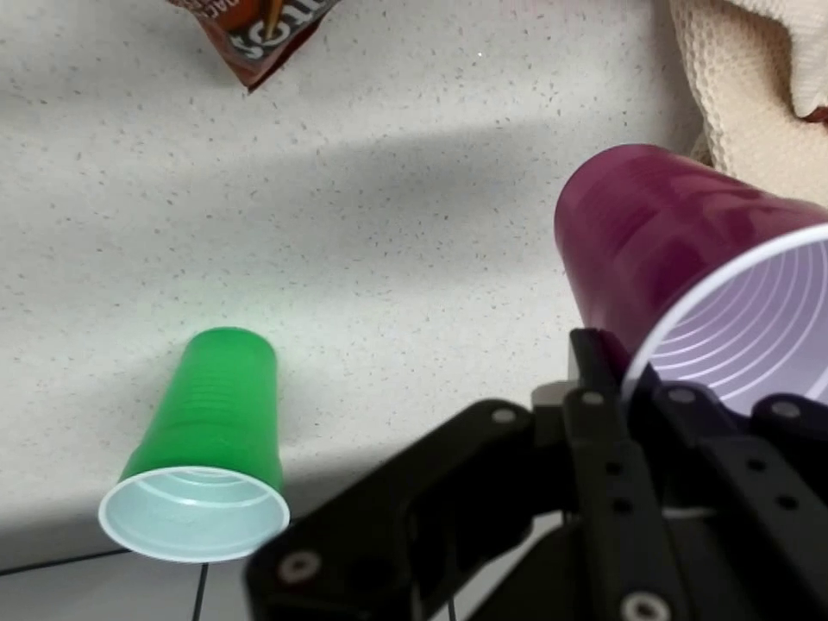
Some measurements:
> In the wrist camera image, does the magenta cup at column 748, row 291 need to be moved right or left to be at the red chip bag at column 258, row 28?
left
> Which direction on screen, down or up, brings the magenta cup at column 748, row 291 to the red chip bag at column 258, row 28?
up
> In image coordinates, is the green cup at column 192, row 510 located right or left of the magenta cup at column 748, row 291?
left
